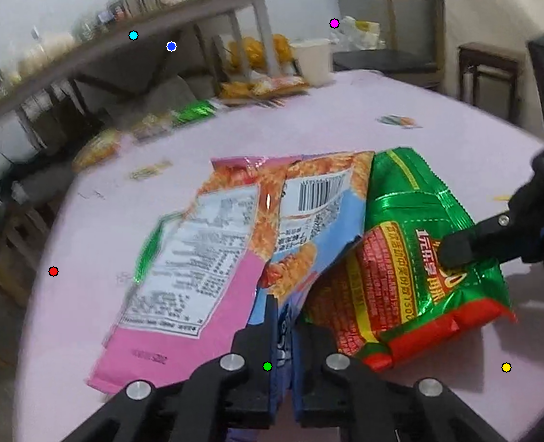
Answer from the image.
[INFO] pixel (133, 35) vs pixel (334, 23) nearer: pixel (133, 35)
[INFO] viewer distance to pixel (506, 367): 9.9 centimetres
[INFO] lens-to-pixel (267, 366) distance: 8.1 centimetres
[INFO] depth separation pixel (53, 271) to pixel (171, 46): 112.4 centimetres
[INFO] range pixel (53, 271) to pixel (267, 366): 27.0 centimetres
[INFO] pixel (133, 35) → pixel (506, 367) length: 89.0 centimetres
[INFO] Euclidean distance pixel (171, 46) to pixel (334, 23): 117.5 centimetres
